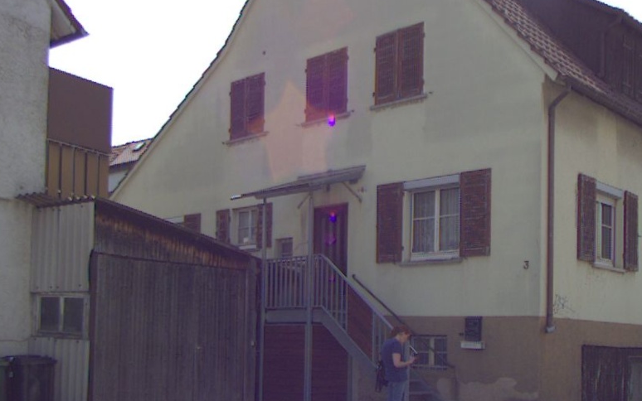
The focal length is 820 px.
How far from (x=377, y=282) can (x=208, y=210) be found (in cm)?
502

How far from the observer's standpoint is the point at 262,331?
1445cm

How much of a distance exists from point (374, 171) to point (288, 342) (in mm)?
3291

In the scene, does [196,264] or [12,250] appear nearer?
[12,250]

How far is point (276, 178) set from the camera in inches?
645

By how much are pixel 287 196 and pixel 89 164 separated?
12.6 feet

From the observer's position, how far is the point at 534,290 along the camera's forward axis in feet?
40.0

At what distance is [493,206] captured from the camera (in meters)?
12.8

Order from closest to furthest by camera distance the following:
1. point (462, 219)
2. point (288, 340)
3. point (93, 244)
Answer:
point (93, 244) < point (462, 219) < point (288, 340)

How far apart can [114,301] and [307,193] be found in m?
3.81

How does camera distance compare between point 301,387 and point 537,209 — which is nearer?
point 537,209

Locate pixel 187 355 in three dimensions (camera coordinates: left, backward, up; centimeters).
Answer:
(219, -1329, -245)

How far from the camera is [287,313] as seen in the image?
14286 millimetres

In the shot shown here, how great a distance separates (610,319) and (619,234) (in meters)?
1.49

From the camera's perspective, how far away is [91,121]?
14.1 meters

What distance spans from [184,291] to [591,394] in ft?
22.8

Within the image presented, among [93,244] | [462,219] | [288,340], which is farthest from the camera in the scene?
[288,340]

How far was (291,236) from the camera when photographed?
15.9 m

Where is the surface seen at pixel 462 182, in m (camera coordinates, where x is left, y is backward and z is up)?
(-2.28, -13.24, 0.26)

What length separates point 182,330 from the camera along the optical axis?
1322 centimetres

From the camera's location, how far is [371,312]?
12863mm

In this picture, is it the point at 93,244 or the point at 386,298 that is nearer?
the point at 93,244

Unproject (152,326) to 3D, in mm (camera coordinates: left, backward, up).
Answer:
(2661, -12750, -1913)
